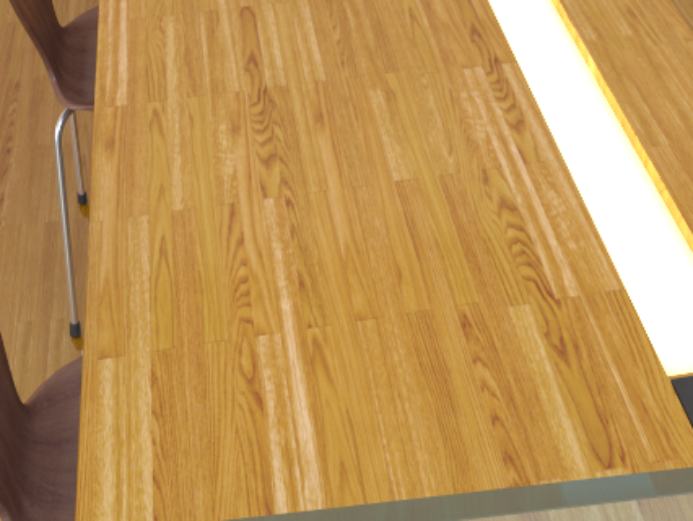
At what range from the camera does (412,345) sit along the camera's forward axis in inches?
53.2

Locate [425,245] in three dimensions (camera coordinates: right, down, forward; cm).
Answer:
(8, -2, 149)

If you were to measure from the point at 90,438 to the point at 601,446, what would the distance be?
0.44 m

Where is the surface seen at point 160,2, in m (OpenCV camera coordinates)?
(-0.25, -0.35, 2.02)

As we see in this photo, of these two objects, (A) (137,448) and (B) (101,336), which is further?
(B) (101,336)

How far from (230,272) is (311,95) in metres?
0.37

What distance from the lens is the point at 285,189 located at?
5.24ft

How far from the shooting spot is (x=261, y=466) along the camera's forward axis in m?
1.24

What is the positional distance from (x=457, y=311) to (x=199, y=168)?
0.41 meters

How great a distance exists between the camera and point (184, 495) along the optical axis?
48.0 inches

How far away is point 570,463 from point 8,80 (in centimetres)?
227

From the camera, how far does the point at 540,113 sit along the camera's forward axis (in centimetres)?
169

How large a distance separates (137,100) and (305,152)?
26cm

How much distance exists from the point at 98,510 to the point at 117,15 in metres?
0.96

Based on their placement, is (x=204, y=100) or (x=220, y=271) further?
(x=204, y=100)

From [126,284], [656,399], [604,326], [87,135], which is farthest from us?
[87,135]

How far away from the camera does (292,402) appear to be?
1.30 metres

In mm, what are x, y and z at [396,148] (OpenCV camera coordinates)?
(57, -127, 1648)

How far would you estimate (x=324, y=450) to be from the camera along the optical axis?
4.09 feet

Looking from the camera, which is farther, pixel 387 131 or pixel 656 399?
pixel 387 131

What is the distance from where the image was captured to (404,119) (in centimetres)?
170

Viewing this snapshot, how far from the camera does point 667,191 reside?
1528mm

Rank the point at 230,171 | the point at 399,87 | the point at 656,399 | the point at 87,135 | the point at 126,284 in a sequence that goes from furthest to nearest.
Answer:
the point at 87,135
the point at 399,87
the point at 230,171
the point at 126,284
the point at 656,399
